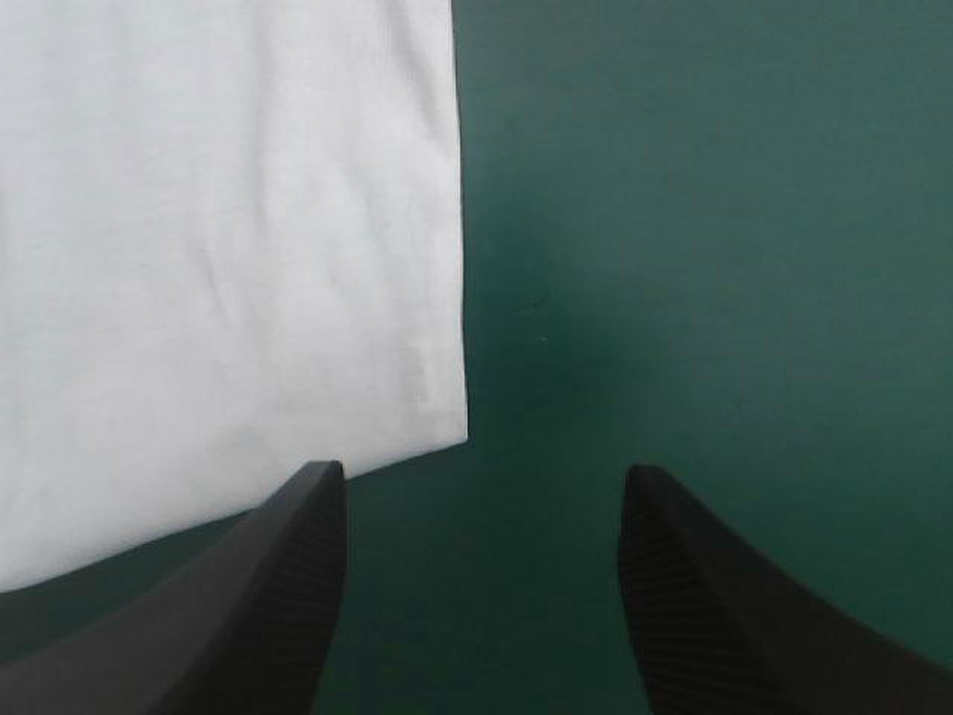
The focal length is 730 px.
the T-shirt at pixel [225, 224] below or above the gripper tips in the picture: Above.
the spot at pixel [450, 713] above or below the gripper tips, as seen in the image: Below.
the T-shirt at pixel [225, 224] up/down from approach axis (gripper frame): Up by 0.027 m.
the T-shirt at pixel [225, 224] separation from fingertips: 0.123 m.
